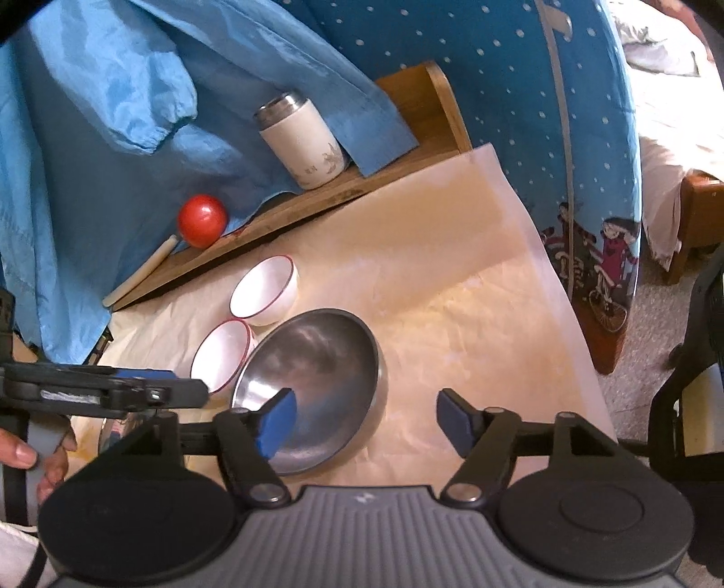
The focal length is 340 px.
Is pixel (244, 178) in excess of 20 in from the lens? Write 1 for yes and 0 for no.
0
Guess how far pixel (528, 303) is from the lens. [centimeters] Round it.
Approximately 23 cm.
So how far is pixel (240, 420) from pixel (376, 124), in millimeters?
I get 335 mm.
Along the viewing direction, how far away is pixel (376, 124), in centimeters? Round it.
Around 32 cm.
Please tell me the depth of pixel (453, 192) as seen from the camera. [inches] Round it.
The depth is 10 in.
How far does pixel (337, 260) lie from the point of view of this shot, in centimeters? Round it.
The depth is 36 cm.
